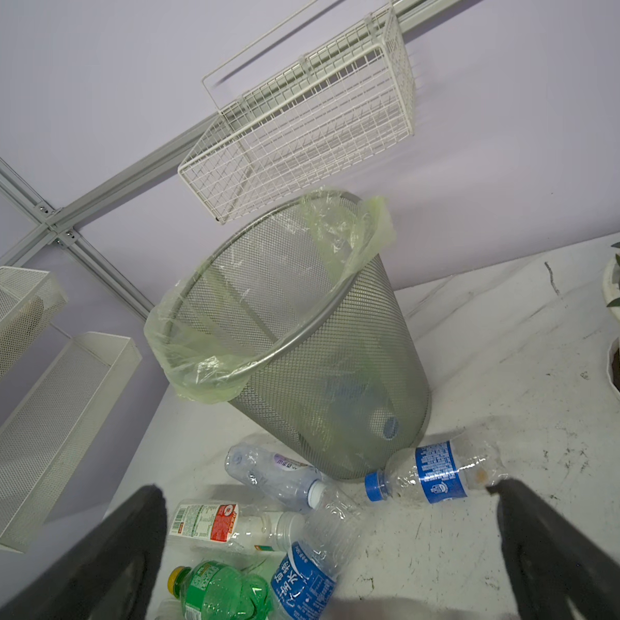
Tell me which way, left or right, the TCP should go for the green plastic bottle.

Left.

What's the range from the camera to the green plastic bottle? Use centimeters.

Roughly 40.8 cm.

